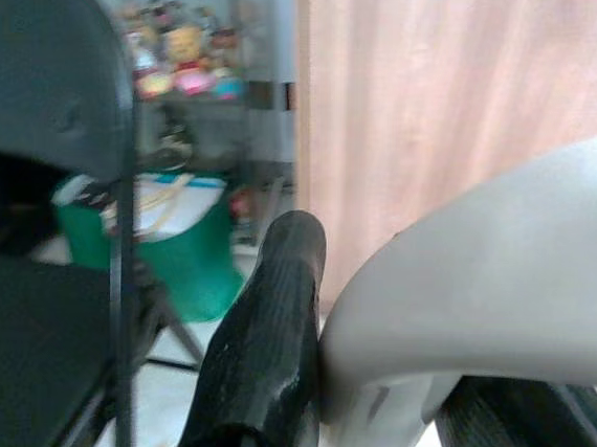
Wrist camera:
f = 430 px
(1) Point (84, 39) nearer to the lens than point (593, 202)? Answer yes or no.
Solution: no
(2) Is the dustpan handle at (488, 308) less than 4 cm away from where the picture was taken? Answer yes or no.
Solution: no
(3) Kindly provide the distance between point (555, 141) and point (593, 202).
Solution: 65.4 cm
(4) What distance separates point (476, 294) from the camera?
Solution: 6.5 cm
(5) So how far away from us is point (498, 314) in this picture?
Solution: 6.3 cm
(6) So how far away from us is point (555, 141) in this picture?
Solution: 61.6 cm
